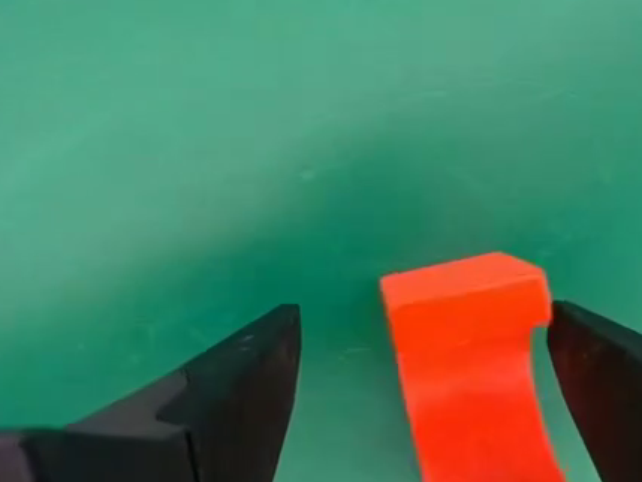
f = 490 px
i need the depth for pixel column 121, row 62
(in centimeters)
Maybe 11 cm.

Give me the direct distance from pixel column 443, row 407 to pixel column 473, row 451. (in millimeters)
roughly 11 mm

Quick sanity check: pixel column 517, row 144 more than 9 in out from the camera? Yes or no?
No

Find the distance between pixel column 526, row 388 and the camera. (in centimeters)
About 10 cm.

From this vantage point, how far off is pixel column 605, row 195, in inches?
Maybe 4 in.

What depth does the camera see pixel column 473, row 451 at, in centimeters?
Close to 10 cm.

